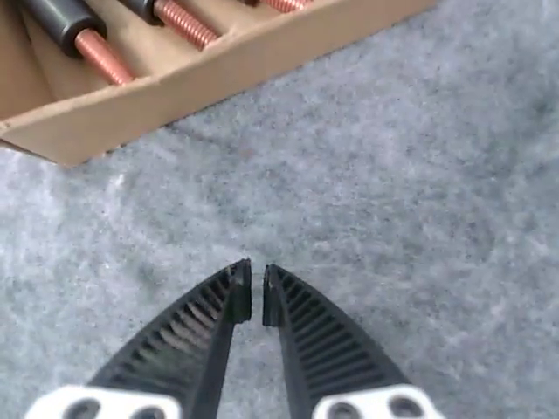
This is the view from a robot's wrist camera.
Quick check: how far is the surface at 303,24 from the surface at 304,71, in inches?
1.3
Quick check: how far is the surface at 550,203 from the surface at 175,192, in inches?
6.3
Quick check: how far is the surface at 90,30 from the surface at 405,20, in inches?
5.5
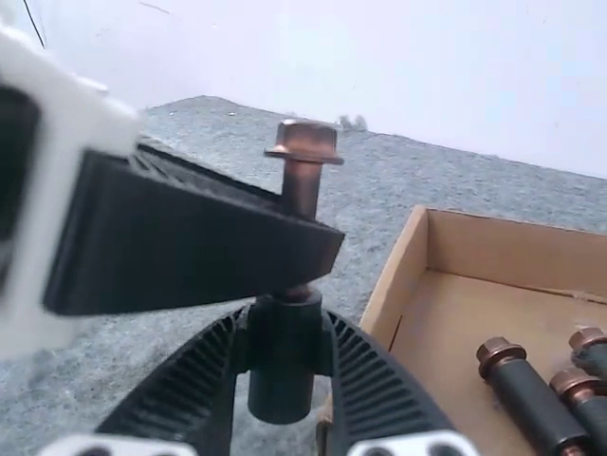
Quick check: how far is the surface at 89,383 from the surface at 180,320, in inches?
1.9
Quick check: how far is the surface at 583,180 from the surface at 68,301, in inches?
14.8
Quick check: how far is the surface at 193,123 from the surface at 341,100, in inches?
6.8
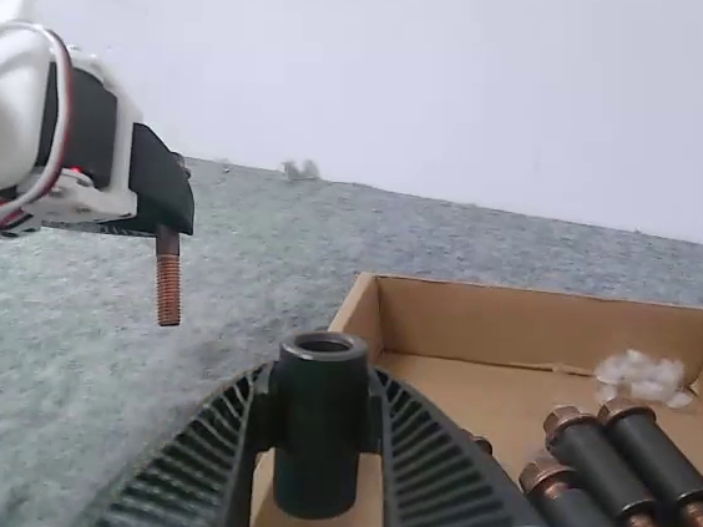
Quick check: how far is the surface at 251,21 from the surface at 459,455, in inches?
17.2
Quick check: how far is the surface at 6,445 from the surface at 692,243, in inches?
14.5
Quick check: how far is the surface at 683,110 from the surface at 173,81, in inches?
16.4
